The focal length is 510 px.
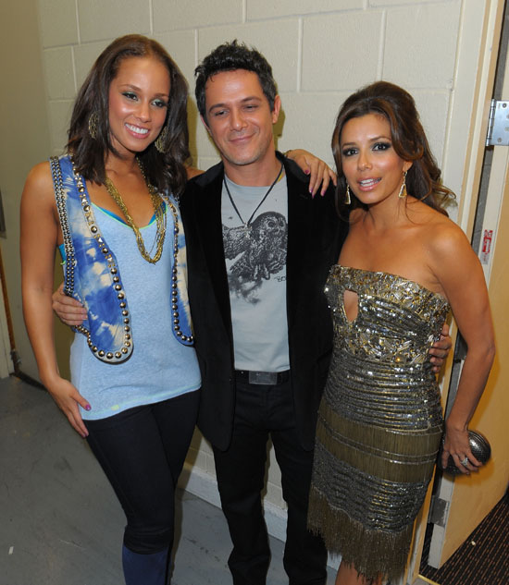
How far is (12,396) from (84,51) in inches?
91.2

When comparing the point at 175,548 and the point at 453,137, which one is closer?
the point at 453,137

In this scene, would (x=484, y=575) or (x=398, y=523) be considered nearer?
(x=398, y=523)

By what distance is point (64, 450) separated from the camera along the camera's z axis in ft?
9.57

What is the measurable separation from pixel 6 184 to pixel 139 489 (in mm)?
2519

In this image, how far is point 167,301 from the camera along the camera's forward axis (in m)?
1.51

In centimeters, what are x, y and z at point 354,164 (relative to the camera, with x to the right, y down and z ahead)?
(27, -35, 139)

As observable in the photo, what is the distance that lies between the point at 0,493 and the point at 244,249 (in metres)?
1.92

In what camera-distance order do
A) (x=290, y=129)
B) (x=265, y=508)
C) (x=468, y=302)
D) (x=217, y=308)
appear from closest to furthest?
(x=468, y=302) < (x=217, y=308) < (x=290, y=129) < (x=265, y=508)

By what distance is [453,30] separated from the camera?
4.84 feet

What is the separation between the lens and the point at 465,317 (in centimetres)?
139

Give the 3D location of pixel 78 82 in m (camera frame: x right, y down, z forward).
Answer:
(-0.86, -1.03, 2.50)

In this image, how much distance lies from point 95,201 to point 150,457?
754mm

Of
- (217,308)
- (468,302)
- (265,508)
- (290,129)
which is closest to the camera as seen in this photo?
(468,302)

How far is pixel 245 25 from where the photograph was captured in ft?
6.23

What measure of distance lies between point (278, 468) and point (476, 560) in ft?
3.02

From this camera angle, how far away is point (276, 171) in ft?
5.46

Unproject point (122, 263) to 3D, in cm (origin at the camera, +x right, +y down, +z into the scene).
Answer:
(-37, -8, 142)

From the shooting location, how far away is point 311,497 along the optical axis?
5.42ft

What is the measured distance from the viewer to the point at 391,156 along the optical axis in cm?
137

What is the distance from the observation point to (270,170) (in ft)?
5.39

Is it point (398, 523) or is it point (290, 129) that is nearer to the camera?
point (398, 523)

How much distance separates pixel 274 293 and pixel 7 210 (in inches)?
97.8
